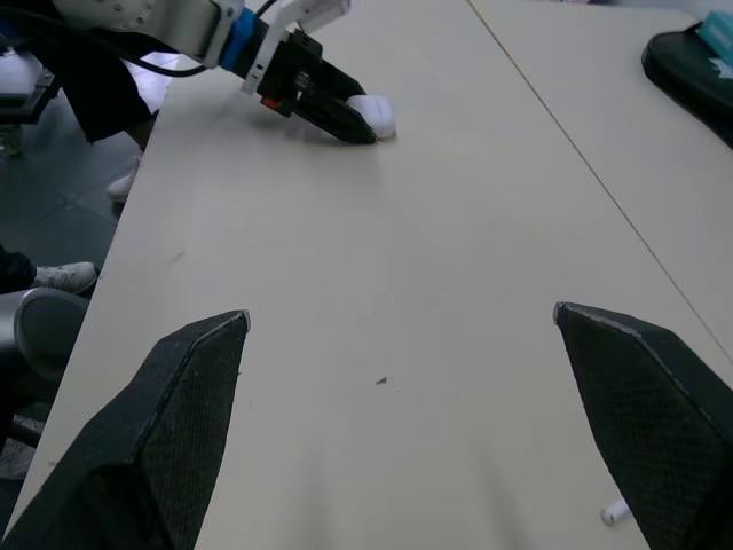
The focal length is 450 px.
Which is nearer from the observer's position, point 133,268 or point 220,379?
point 220,379

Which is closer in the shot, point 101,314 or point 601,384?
point 601,384

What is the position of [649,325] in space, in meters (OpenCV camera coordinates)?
(0.049, 0.009, 0.078)

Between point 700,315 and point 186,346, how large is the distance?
34.6 cm

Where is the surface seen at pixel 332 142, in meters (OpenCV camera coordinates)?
(-0.031, -0.116, 0.389)

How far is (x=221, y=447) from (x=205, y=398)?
15mm

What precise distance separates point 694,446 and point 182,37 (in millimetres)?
392

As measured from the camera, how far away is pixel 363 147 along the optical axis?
383 mm

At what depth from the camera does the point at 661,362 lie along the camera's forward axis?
0.225 ft

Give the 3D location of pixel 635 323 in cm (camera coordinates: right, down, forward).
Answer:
(4.8, 0.8, 8.0)

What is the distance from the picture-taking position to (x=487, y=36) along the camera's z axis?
0.55 metres

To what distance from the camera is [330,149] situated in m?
0.38

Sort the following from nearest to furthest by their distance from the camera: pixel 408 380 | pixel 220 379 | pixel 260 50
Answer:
pixel 220 379 < pixel 408 380 < pixel 260 50

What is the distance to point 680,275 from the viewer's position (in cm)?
32.6

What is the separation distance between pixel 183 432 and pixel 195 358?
0.01 m

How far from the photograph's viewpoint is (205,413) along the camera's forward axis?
0.08 m

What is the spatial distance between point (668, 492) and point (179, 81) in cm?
48.9

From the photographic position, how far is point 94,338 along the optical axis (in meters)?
0.26

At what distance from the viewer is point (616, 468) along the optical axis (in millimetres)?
81

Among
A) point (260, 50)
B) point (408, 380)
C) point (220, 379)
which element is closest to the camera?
point (220, 379)

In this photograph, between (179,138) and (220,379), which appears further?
(179,138)

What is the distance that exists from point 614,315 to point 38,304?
0.42 meters

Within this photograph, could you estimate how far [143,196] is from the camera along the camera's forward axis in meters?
0.33
